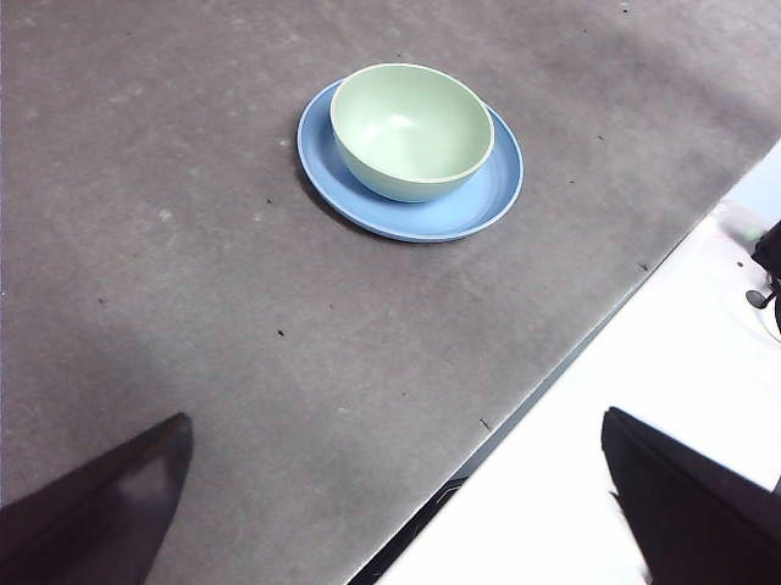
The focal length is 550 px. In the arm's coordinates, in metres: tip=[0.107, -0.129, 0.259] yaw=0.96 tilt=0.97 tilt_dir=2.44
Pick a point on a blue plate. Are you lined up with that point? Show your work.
Blue plate: at (467, 210)
Where the gripper would land if lowered vertically: (344, 582)
Gap right in the image ≈ 0.090 m
Gap up in the image ≈ 0.288 m
Image right, in the arm's axes = (cos(yaw), sin(yaw)) = (cos(0.96), sin(0.96)) = (0.574, 0.819)
Image up, in the arm's axes = (-sin(yaw), cos(yaw)) = (-0.819, 0.574)
Move = gap right × image right + gap up × image up = 0.090 × (0.574, 0.819) + 0.288 × (-0.819, 0.574) = (-0.184, 0.239) m
Goal = tip + move = (0.107, -0.129) + (-0.184, 0.239) = (-0.077, 0.110) m
Length of the move = √((-0.184)² + 0.239²) = 0.302 m
Lined up (within 0.02 m)? 0.302 ≥ 0.02, so no
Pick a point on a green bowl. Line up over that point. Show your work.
Green bowl: at (413, 131)
Where the gripper would land if lowered vertically: (344, 582)
Gap right in the image ≈ 0.042 m
Gap up in the image ≈ 0.376 m
Image right, in the arm's axes = (cos(yaw), sin(yaw)) = (cos(0.96), sin(0.96)) = (0.574, 0.819)
Image up, in the arm's axes = (-sin(yaw), cos(yaw)) = (-0.819, 0.574)
Move = gap right × image right + gap up × image up = 0.042 × (0.574, 0.819) + 0.376 × (-0.819, 0.574) = (-0.284, 0.250) m
Goal = tip + move = (0.107, -0.129) + (-0.284, 0.250) = (-0.177, 0.121) m
Length of the move = √((-0.284)² + 0.250²) = 0.378 m
Lined up before the move (within 0.02 m)? 0.378 ≥ 0.02, so no
